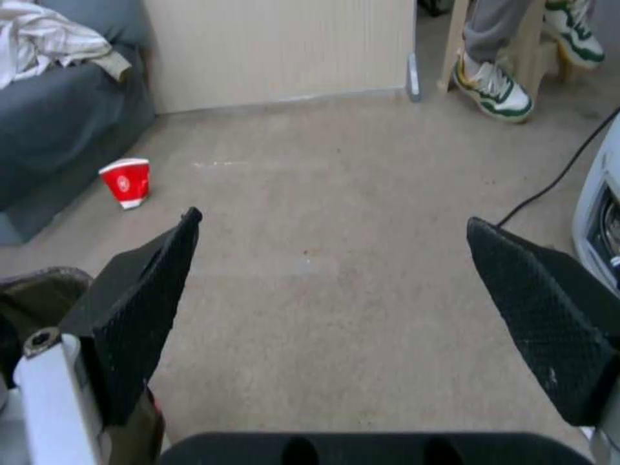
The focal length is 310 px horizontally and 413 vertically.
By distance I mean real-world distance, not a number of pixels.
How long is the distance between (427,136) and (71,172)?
3.894 feet

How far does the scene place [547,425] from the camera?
44.5cm

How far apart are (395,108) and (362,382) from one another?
0.909 m

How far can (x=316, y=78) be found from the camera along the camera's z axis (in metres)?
1.328

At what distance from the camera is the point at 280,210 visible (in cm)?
88.2

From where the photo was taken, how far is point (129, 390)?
7.7 centimetres

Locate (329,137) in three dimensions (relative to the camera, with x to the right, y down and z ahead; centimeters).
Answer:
(5.9, -25.4, 112.2)

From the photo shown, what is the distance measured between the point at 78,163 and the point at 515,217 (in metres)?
1.323

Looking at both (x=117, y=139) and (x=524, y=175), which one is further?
(x=117, y=139)

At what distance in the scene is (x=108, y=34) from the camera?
3.872 ft

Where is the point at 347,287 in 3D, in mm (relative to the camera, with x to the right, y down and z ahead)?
(75, 85, 670)

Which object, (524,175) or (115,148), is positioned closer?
(524,175)

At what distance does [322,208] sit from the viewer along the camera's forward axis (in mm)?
862

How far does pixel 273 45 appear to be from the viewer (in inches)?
50.67

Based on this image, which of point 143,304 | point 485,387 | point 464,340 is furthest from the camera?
point 464,340

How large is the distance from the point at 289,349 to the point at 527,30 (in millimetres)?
1040

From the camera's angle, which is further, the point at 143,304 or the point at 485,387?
the point at 485,387

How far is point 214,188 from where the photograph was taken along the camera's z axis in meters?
1.004

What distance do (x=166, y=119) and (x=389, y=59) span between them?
100.6 cm

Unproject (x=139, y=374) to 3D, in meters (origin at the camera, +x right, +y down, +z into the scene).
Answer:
(-0.045, 0.028, 0.081)

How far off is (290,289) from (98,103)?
92.2cm

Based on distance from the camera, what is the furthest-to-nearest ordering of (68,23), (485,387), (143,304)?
(68,23) → (485,387) → (143,304)

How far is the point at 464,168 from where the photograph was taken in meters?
0.901
